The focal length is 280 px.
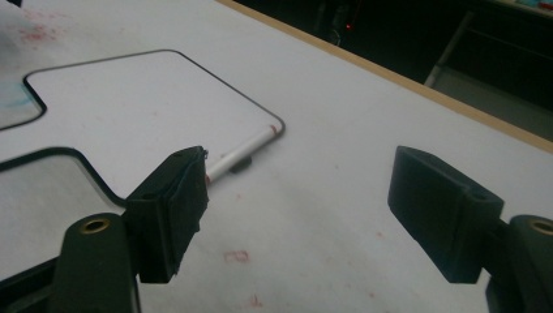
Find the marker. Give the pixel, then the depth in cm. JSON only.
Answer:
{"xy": [243, 153], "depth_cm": 22.9}

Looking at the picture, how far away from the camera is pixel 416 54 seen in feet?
5.12

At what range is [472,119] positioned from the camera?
369 millimetres

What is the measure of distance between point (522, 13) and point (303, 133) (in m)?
1.46

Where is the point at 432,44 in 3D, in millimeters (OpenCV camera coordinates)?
(820, -584, 1477)

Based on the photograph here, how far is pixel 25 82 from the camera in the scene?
25.3 cm

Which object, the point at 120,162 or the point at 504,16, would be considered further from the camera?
the point at 504,16

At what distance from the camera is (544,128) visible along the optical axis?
1.27 m

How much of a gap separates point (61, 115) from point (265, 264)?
20.4 centimetres

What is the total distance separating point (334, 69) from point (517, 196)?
0.26 m

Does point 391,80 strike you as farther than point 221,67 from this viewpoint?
Yes

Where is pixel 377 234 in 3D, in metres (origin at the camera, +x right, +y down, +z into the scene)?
(0.071, 0.055, 0.199)

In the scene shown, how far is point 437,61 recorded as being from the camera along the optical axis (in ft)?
4.82

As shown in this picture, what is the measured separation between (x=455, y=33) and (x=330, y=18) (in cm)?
73.6

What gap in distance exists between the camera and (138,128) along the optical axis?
233 mm

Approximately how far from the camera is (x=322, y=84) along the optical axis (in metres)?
0.36

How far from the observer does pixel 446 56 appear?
1422 mm

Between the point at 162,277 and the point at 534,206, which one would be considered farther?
the point at 534,206
